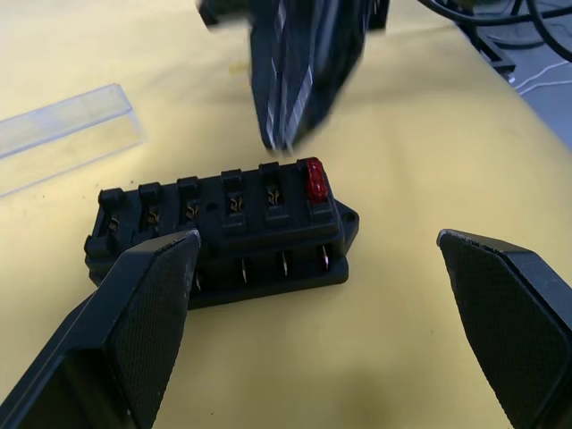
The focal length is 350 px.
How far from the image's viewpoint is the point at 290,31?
0.340 feet

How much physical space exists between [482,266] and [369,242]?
6.6 centimetres

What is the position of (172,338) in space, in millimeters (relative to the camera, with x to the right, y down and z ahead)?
(-26, 29, 81)

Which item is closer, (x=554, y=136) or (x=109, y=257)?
(x=109, y=257)

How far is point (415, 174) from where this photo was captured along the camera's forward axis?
16.6cm

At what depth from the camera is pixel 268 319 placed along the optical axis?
0.13 metres

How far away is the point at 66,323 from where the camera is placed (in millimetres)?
61

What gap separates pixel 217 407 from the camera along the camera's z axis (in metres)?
0.10

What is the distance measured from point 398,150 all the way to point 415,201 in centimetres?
3.4

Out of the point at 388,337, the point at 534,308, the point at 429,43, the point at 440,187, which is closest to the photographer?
the point at 534,308

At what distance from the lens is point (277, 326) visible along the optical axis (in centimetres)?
12.5

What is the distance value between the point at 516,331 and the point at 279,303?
0.08 metres

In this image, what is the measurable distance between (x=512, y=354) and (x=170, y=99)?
21.5 centimetres

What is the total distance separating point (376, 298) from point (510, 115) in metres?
0.14

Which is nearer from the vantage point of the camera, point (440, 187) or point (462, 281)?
point (462, 281)

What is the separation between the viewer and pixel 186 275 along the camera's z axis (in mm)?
92

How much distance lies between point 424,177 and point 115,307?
145 mm

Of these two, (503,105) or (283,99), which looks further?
(503,105)

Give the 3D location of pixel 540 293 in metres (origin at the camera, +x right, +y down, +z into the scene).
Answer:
(0.047, 0.015, 0.064)

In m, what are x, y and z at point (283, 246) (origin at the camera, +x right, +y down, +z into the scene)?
(-0.001, 0.011, 0.121)

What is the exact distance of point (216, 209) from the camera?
0.13 m

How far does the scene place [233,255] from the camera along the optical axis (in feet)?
0.39

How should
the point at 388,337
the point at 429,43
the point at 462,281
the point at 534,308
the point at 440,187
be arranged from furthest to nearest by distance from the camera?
the point at 429,43, the point at 440,187, the point at 388,337, the point at 462,281, the point at 534,308
